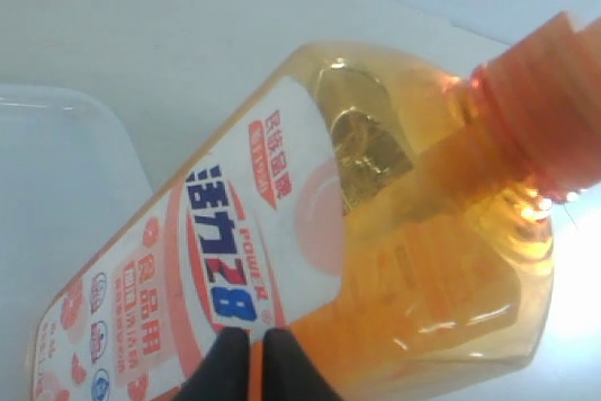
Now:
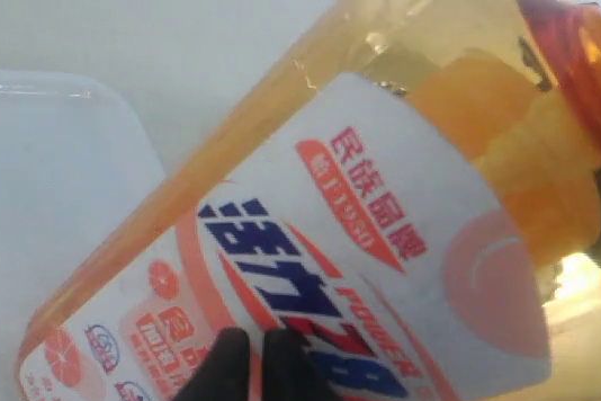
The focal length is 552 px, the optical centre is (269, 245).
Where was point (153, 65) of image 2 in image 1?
[147, 83]
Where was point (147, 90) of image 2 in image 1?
[140, 105]
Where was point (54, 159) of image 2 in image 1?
[50, 164]
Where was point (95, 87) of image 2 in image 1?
[91, 101]
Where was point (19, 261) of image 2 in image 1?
[12, 253]
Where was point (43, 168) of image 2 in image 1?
[39, 172]
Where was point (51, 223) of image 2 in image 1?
[43, 221]
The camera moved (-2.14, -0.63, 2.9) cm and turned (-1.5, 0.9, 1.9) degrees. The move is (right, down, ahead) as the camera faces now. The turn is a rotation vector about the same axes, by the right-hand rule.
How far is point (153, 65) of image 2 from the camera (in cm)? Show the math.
Match in image 1: (147, 83)
Lens distortion: small
Corrected for the turn = (147, 83) rotated by (1.5, -0.9, -1.9) degrees = (131, 71)
Shift in x = 131 - 153 = -22 px
Pixels from centre = 131 - 269 = -138 px
Depth = (focal length * move right - pixels from centre * move ahead) / shift = (552 * (-2.14) - (-138) * 2.9) / (-22) = (-1181.28 - (-400.2)) / (-22) = -781.08 / (-22) = 35.5 cm
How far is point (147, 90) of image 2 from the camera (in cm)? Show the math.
Match in image 1: (140, 105)
Lens distortion: small
Corrected for the turn = (140, 105) rotated by (1.5, -0.9, -1.9) degrees = (125, 93)
Shift in x = 125 - 147 = -22 px
Pixels from centre = 125 - 269 = -144 px
Depth = (focal length * move right - pixels from centre * move ahead) / shift = (552 * (-2.14) - (-144) * 2.9) / (-22) = (-1181.28 - (-417.6)) / (-22) = -763.68 / (-22) = 34.7 cm
